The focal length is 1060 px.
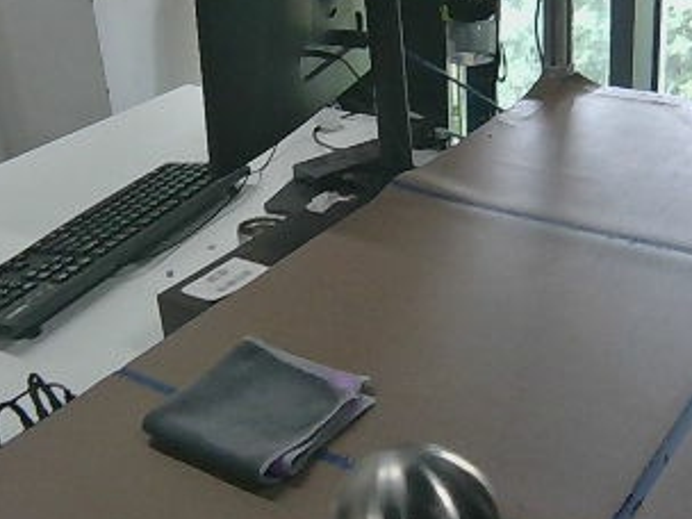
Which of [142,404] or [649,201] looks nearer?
[142,404]

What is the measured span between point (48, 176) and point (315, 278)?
0.69 meters

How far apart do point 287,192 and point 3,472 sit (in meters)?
0.68

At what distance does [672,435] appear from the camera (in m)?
0.73

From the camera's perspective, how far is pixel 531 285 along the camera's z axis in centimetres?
92.6

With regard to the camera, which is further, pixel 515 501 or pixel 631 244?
pixel 631 244

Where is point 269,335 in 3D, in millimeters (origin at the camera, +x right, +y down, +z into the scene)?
(-63, 63, 884)

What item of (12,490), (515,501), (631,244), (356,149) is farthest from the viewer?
(356,149)

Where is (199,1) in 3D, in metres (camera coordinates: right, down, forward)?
(-0.142, -0.250, 1.012)

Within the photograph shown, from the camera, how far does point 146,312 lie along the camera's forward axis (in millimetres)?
1134

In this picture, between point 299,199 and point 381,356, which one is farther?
point 299,199

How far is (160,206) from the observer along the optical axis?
132.6cm

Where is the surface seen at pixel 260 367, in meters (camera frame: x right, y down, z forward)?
(-0.065, 0.083, 0.816)

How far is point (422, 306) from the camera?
35.74 inches

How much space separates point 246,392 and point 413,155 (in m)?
0.70

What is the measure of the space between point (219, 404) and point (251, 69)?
1.512 ft

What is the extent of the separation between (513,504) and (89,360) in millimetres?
521

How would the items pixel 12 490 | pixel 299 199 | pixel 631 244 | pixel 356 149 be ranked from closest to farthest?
pixel 12 490 → pixel 631 244 → pixel 299 199 → pixel 356 149

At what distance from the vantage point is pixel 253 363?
819mm

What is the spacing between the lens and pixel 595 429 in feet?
2.43

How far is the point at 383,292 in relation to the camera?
0.93 m

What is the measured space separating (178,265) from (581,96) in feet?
1.81

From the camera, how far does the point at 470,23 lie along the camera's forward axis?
1429 mm
